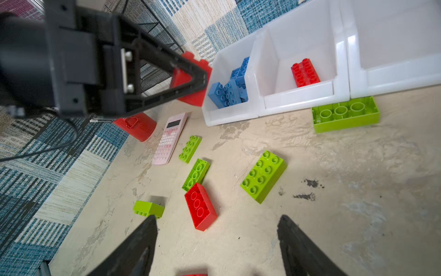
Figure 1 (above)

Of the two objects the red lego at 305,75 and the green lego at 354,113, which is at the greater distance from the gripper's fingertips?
the red lego

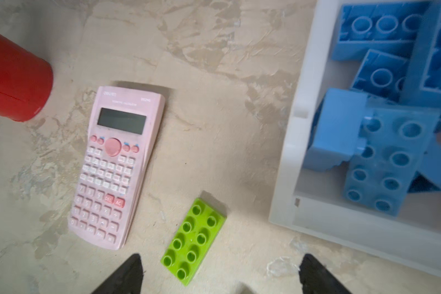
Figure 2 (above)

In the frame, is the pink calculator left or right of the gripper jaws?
left

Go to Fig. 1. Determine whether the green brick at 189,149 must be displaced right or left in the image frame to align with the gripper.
right

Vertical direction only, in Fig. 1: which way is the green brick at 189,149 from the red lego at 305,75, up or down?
down

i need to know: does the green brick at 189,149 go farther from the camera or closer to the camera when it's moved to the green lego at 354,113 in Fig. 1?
closer

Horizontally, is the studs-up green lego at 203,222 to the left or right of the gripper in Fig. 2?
left

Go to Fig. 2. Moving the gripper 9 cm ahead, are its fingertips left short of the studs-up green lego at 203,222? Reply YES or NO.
NO

